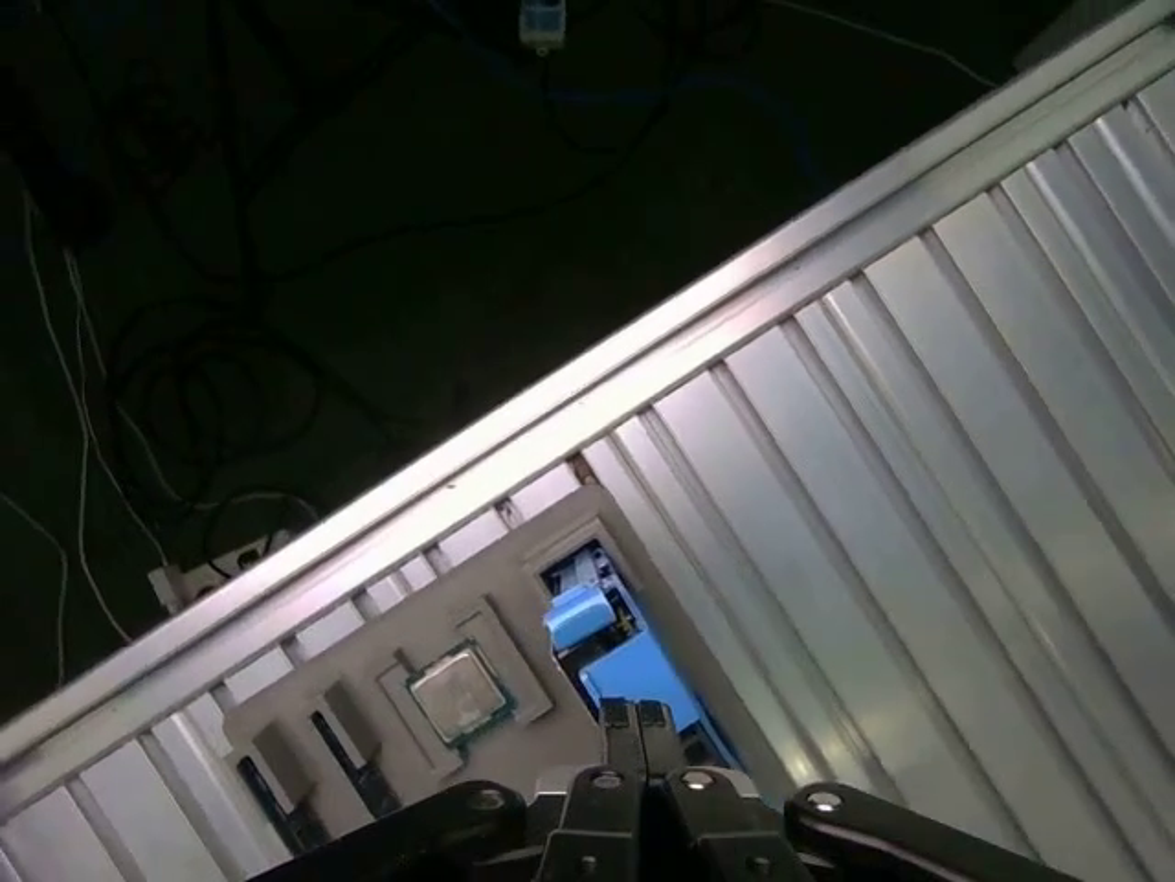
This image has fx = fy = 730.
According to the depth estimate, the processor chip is 12.5 inches from the camera.
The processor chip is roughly 1.3 inches across.
